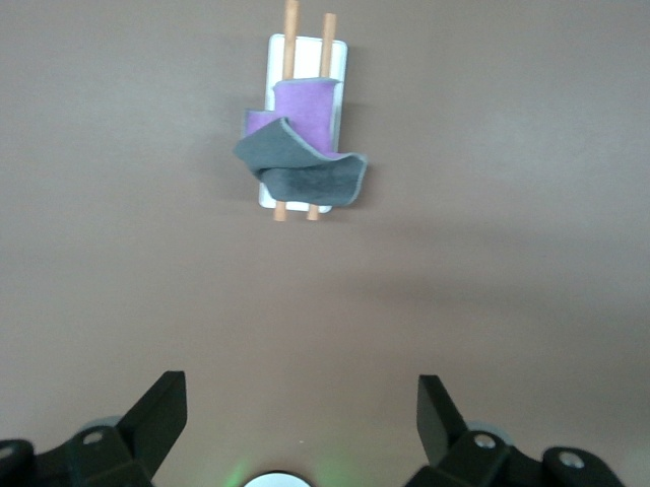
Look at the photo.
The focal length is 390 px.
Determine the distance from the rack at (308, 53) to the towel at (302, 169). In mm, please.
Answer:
About 203 mm apart.
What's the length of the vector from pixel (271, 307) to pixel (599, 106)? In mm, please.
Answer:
About 580 mm apart.
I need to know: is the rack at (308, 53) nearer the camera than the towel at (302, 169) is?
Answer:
no
